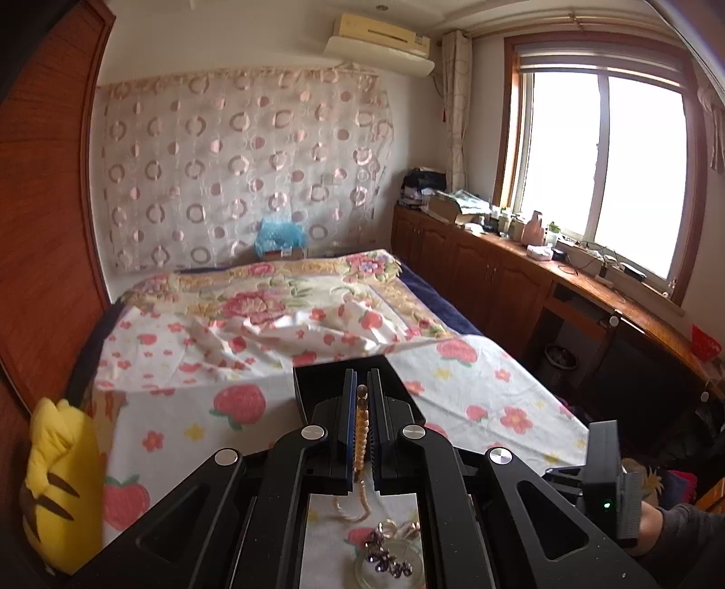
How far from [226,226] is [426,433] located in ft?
6.78

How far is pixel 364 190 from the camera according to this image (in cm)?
205.5

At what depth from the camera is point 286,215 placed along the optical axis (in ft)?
6.43

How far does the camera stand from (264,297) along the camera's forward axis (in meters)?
1.14

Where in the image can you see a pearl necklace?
[361, 428]

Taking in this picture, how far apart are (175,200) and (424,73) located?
2.16 meters

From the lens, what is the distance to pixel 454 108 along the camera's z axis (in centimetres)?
164.2

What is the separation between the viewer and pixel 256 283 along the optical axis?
123.1cm

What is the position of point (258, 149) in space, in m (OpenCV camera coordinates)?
(-0.718, -1.102, 1.610)

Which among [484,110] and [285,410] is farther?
[484,110]

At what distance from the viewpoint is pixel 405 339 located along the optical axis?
0.82m

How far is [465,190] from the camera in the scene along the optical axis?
1.96 meters

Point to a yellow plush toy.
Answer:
(63, 489)

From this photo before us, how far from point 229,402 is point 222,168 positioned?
1.80 meters

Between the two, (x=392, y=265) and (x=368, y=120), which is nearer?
(x=392, y=265)

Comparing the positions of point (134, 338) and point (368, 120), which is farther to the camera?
point (368, 120)

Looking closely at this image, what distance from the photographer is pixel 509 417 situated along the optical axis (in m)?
0.35

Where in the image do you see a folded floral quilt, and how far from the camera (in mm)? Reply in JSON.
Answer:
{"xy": [281, 295], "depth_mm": 1172}

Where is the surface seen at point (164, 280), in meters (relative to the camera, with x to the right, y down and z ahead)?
(-0.957, -0.136, 1.101)

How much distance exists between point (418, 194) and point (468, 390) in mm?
1973
